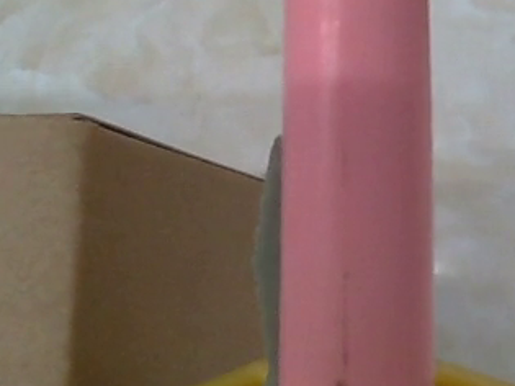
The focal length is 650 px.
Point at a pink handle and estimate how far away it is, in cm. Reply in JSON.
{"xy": [357, 368], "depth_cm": 5.2}
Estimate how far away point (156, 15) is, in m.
0.27
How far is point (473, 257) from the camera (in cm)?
22.5
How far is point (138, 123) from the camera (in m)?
0.26
